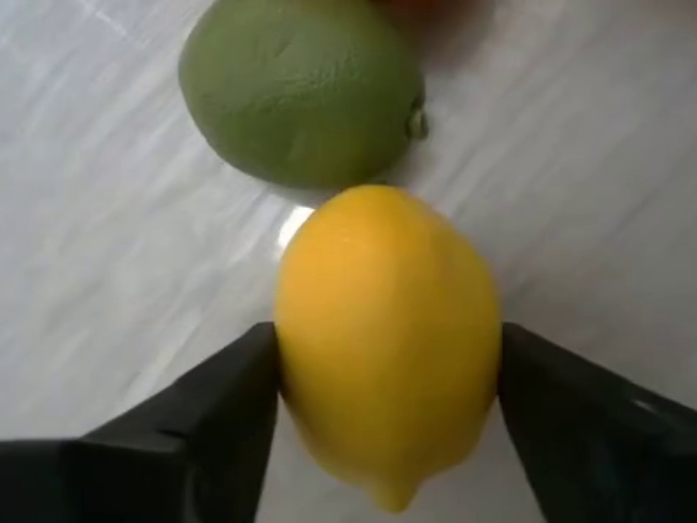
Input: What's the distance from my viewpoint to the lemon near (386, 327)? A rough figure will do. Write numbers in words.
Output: Eighty-three millimetres
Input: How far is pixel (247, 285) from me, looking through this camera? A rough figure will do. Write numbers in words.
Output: One hundred thirty-nine millimetres
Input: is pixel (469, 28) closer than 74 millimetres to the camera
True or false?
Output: False
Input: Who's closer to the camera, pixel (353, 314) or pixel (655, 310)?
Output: Pixel (353, 314)
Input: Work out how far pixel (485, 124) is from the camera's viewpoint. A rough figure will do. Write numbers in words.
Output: One hundred thirty-three millimetres
